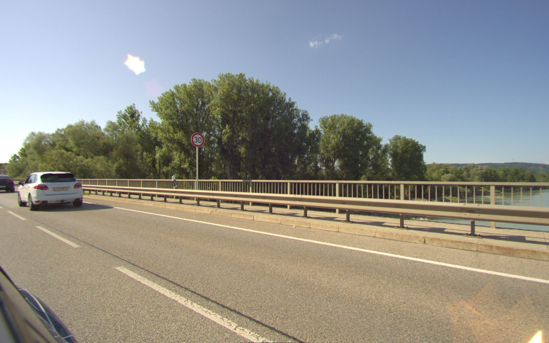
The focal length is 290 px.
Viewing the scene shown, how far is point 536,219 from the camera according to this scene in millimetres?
4756

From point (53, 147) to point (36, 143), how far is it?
4655 millimetres

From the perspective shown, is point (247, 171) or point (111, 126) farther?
point (247, 171)

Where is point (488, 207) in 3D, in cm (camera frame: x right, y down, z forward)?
(396, 65, 517)

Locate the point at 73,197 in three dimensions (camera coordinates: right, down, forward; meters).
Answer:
(-8.57, 1.15, 12.47)

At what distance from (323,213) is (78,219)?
8538 millimetres

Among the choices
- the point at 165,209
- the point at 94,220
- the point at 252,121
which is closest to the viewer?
the point at 94,220

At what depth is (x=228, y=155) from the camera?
2846 inches

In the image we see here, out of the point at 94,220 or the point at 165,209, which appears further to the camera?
the point at 165,209

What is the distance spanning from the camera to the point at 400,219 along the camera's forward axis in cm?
748

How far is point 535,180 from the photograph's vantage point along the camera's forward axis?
587 centimetres

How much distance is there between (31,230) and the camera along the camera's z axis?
26.4 ft

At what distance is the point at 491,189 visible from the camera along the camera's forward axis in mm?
6290

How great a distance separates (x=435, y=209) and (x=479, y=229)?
1307 millimetres

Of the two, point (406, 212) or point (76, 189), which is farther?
point (76, 189)

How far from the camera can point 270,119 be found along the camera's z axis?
7981 centimetres

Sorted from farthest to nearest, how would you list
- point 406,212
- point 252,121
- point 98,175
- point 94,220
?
point 252,121 → point 98,175 → point 94,220 → point 406,212

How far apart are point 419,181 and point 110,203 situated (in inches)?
593

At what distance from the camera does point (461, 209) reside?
18.0ft

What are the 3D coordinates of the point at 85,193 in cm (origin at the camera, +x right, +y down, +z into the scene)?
(-834, 100, 1290)

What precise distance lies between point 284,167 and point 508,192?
72134 mm

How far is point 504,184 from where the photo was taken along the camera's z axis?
616 centimetres

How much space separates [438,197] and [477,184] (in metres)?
0.85
